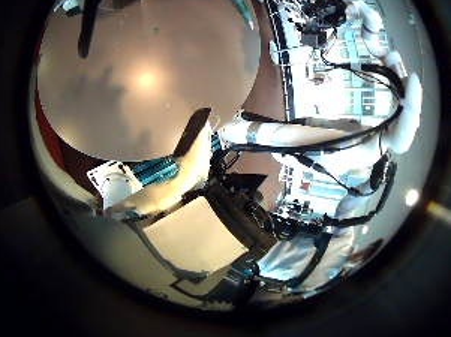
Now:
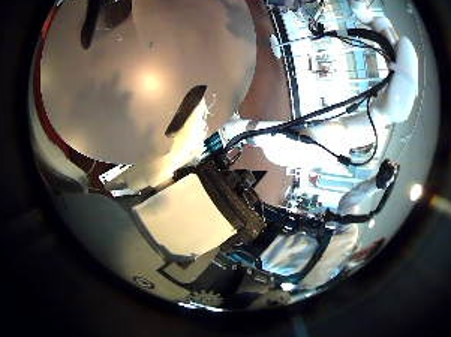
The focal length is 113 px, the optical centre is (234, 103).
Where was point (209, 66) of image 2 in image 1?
[214, 62]
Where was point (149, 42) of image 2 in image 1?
[153, 27]
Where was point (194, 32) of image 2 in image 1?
[201, 25]
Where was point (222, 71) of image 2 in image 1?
[227, 68]
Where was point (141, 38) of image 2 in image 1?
[147, 23]
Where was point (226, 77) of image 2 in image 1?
[231, 75]
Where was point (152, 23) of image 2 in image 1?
[159, 10]
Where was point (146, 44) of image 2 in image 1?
[150, 29]
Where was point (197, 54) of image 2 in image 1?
[203, 48]
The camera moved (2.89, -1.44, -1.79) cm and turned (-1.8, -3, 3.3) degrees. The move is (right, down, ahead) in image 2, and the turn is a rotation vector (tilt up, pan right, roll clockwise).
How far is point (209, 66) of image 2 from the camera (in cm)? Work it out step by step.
Same point in image 1: (214, 62)
Lens distortion: small
Without the rotation = (214, 62) rotated by (1.8, 3, -3.3) degrees = (217, 59)
Shift in x = 217 - 209 = 8 px, too small to triangulate
Estimated depth ≈ 34.6 cm
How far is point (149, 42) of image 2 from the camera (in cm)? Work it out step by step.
Same point in image 1: (153, 27)
Lens distortion: too large to triangulate
Estimated depth ≈ 21.7 cm
